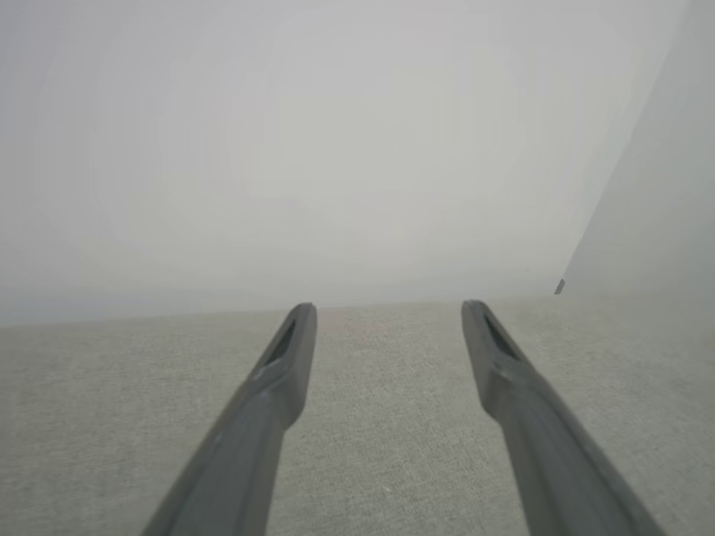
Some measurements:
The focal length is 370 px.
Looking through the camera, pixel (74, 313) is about 0.425 metres away.
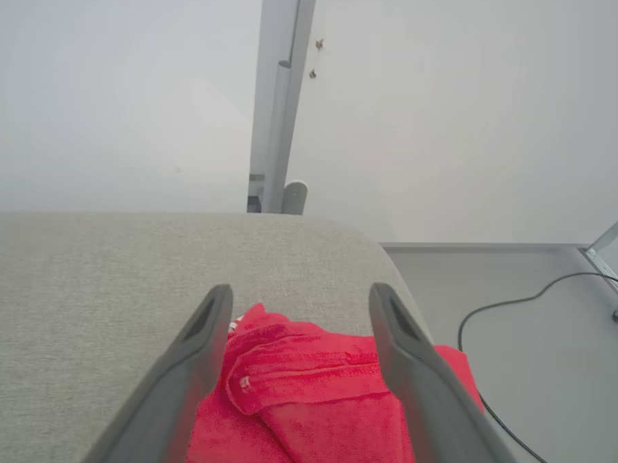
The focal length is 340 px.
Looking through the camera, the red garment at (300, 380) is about 0.207 metres away.
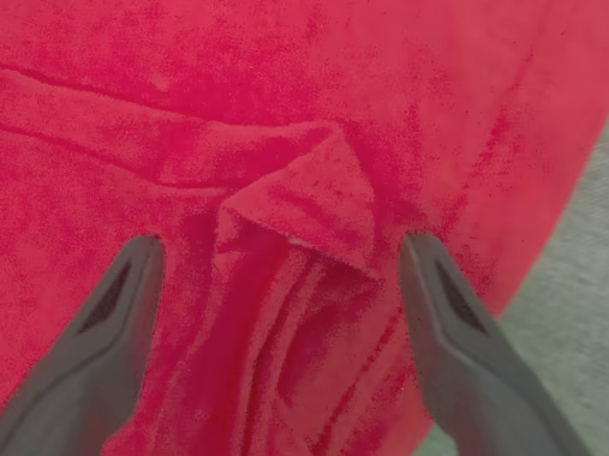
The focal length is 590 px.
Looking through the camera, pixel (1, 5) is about 0.135 metres away.
